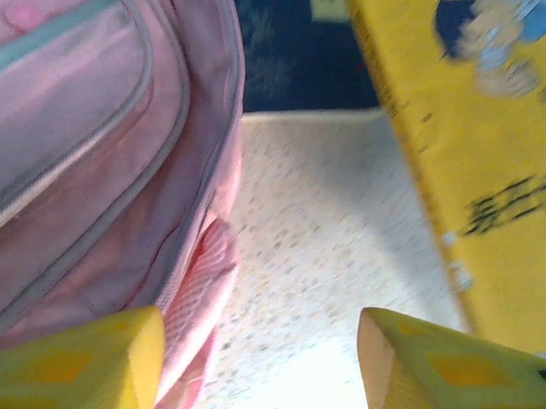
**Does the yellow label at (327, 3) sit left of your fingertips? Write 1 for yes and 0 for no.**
0

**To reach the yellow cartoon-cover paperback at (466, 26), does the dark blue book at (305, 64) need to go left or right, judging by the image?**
right

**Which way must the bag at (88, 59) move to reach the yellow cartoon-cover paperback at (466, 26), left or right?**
right

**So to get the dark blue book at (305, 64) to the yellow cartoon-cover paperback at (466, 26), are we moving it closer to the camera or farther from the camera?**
closer

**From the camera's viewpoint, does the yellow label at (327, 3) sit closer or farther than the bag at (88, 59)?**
farther

